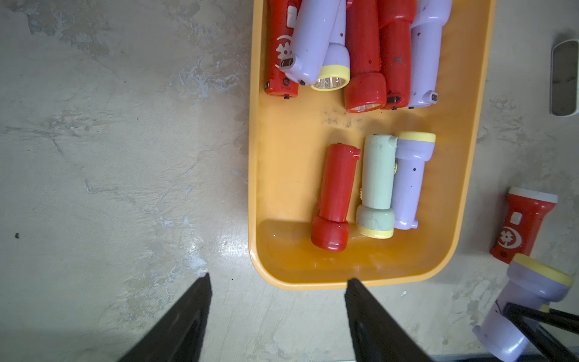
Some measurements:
The remaining forward travel before the fingers are even with the yellow-orange storage box @ [291, 188] is 0.168 metres.
The lateral correction needed for the yellow-orange storage box @ [291, 188] is to the right.
